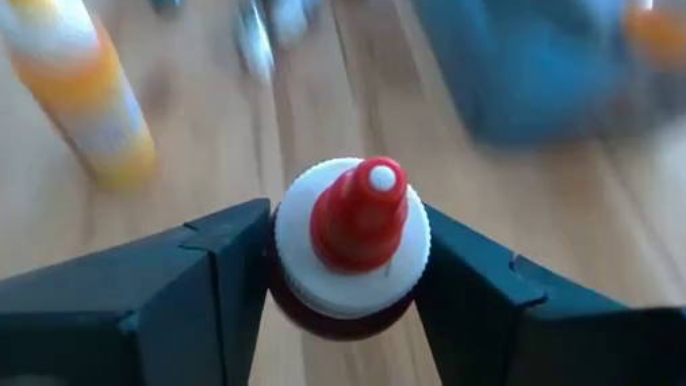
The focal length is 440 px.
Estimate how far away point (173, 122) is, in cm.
23.5
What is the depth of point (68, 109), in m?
0.160
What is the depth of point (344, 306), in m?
0.076
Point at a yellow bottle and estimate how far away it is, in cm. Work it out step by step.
Position in the image: (62, 49)
Opposite edges: (21, 78), (101, 24)
Size in pixels = sqrt((101 - 21)**2 + (78 - 24)**2) = 97 px
Physical size ~ 3.3 cm
Distance = focal length * physical size / size in pixels = 440 * 3.3 / 97 = 15.0 cm
